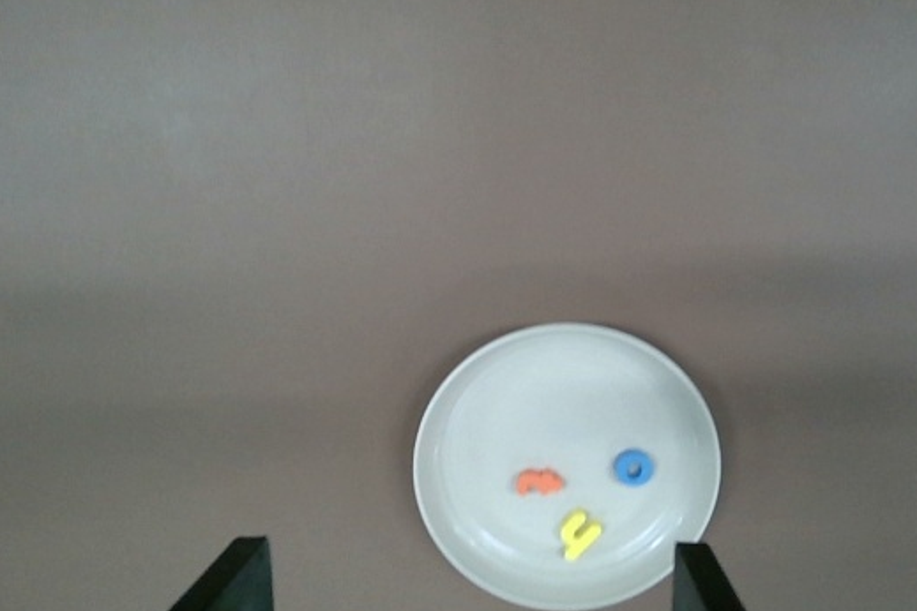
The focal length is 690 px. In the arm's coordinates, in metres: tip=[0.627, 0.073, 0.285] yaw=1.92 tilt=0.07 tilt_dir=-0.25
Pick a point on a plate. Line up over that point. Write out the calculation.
Plate: at (568, 447)
Where the gripper would land: (518, 331)
Gap right in the image ≈ 0.031 m
Gap up in the image ≈ -0.084 m
Image right, in the arm's axes = (cos(yaw), sin(yaw)) = (cos(1.92), sin(1.92)) = (-0.342, 0.940)
Image up, in the arm's axes = (-sin(yaw), cos(yaw)) = (-0.940, -0.342)
Move = gap right × image right + gap up × image up = 0.031 × (-0.342, 0.940) + (-0.084) × (-0.940, -0.342) = (0.068, 0.058) m
New position = tip + move = (0.627, 0.073) + (0.068, 0.058) = (0.695, 0.131) m
Distance to move = √(0.068² + 0.058²) = 0.089 m
Lined up to begin with (within 0.02 m)? 0.089 ≥ 0.02, so no
